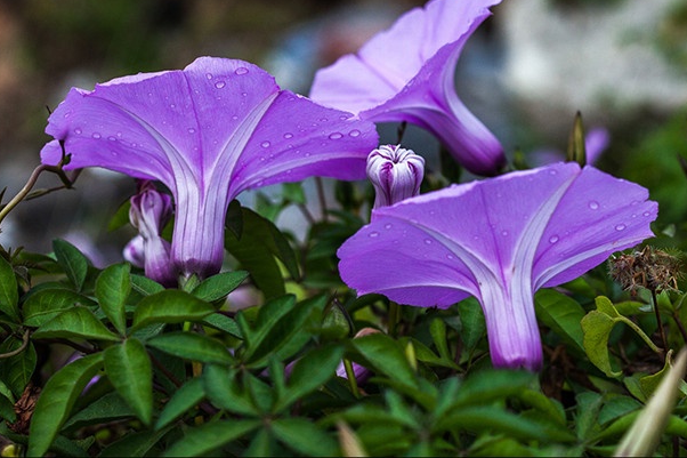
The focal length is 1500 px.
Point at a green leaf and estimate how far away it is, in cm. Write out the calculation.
Pixel: (131, 376)
Edge pixels: (120, 344), (147, 424)
Apparent size = sqrt((147 - 120)^2 + (424 - 344)^2) = 84 px
Actual size ≈ 1.6 cm
Depth = focal length * actual size / apparent size = 1500 * 1.6 / 84 = 28.6 cm
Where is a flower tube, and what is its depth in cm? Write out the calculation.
Pixel: (205, 142)
Edge pixels: (46, 130), (374, 146)
Apparent size = sqrt((374 - 46)^2 + (146 - 130)^2) = 328 px
Actual size ≈ 7.0 cm
Depth = focal length * actual size / apparent size = 1500 * 7.0 / 328 = 32.0 cm
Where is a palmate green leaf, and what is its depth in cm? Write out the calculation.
Pixel: (260, 251)
Edge pixels: (242, 208), (281, 295)
Apparent size = sqrt((281 - 242)^2 + (295 - 208)^2) = 95 px
Actual size ≈ 2.2 cm
Depth = focal length * actual size / apparent size = 1500 * 2.2 / 95 = 34.7 cm
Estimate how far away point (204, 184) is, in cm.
32.4
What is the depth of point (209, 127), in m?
0.318
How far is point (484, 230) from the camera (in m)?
0.298
